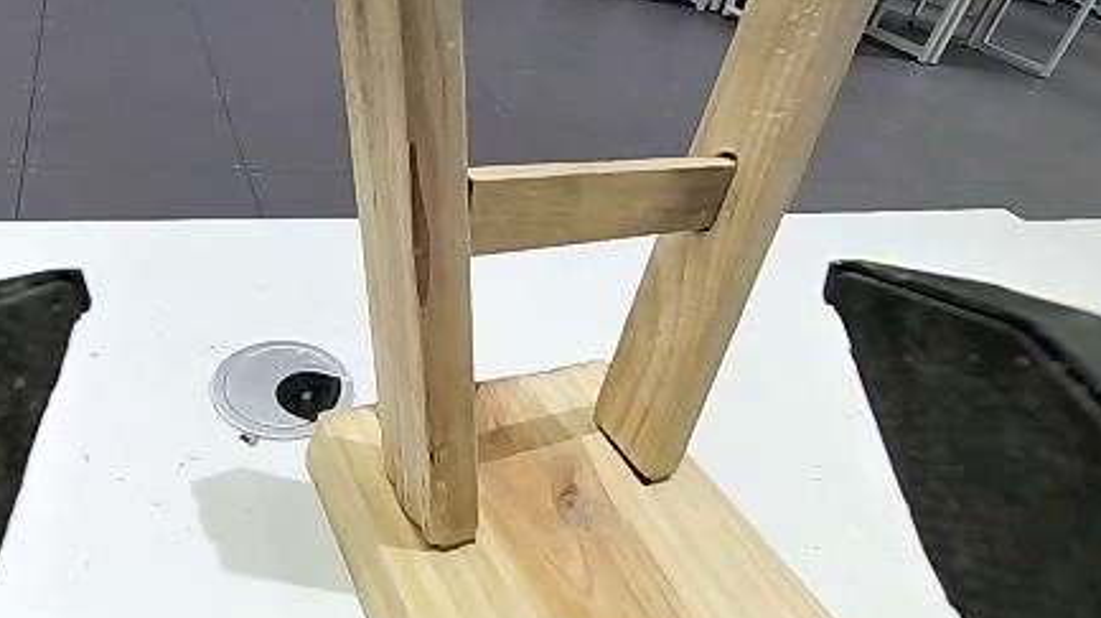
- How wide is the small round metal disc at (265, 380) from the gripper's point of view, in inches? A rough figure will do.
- 2 inches
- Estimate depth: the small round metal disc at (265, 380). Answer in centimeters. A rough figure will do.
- 33 centimeters
